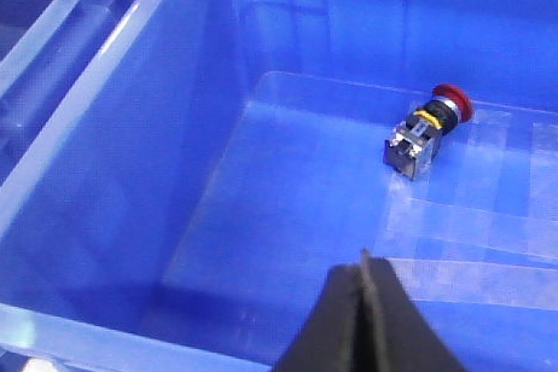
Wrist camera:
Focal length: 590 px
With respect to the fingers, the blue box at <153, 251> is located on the left.
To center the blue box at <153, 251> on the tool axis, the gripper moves 136 mm to the left and 136 mm down.
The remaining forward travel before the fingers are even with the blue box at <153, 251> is 248 mm.
